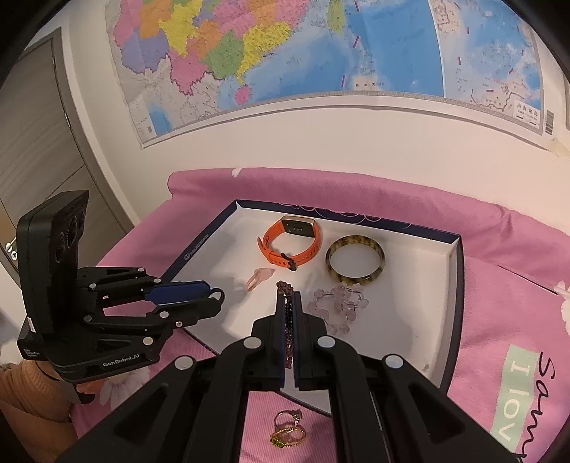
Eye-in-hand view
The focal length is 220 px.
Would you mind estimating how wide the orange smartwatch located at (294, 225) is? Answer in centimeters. 6.7 cm.
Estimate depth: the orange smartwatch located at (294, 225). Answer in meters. 0.256 m.
